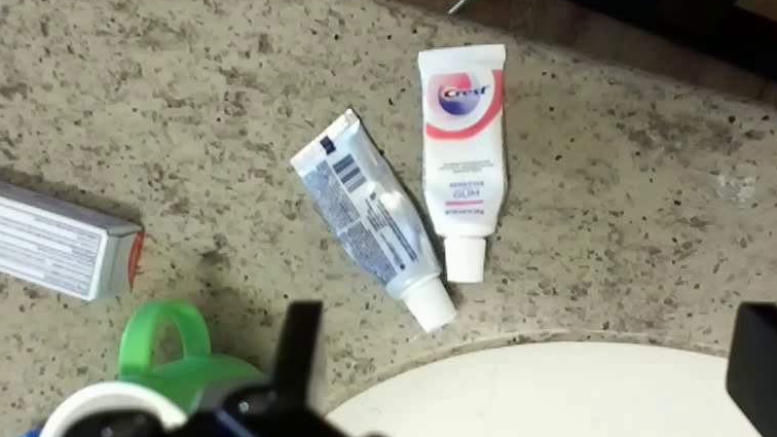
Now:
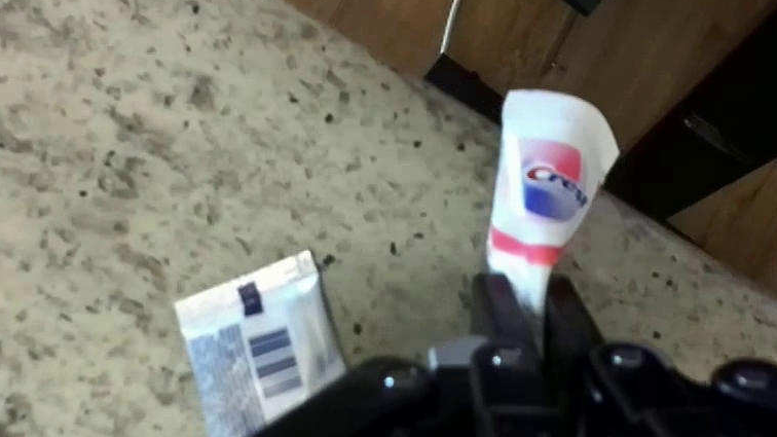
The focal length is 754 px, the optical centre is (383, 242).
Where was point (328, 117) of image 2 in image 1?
[336, 37]
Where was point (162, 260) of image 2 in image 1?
[269, 143]
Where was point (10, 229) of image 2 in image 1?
[188, 149]
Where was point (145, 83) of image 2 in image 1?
[232, 48]
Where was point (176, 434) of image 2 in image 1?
[301, 233]
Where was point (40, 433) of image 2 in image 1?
[234, 250]
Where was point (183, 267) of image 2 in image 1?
[281, 144]
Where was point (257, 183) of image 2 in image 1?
[307, 86]
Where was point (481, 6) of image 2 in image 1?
out of view
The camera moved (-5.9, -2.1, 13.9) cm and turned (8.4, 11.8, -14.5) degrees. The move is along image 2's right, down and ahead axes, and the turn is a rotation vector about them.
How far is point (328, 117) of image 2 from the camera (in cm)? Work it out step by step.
Same point in image 1: (336, 37)
Lens distortion: small
With the camera's turn undone = (336, 37) rotated by (-8.4, -11.8, 14.5) degrees = (221, 122)
Parallax in x = 221 − 328 = -107 px
Pixels from centre = 221 − 383 = -162 px
Depth = (focal length × move right − pixels from centre × move ahead) ÷ parallax = (754 × (-5.9) − (-162) × 13.9) ÷ (-107) = (-4448.6 − (-2251.8)) ÷ (-107) = -2196.8 ÷ (-107) = 20.5 cm
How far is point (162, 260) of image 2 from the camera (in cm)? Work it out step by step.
Same point in image 1: (269, 143)
Lens distortion: small
With the camera's turn undone = (269, 143) rotated by (-8.4, -11.8, 14.5) degrees = (123, 205)
Parallax in y = 205 − 260 = -55 px
Pixels from centre = 205 − 242 = -37 px
Depth = (focal length × move down − pixels from centre × move ahead) ÷ parallax = (754 × (-2.1) − (-37) × 13.9) ÷ (-55) = (-1583.4 − (-514.3)) ÷ (-55) = -1069.1 ÷ (-55) = 19.4 cm
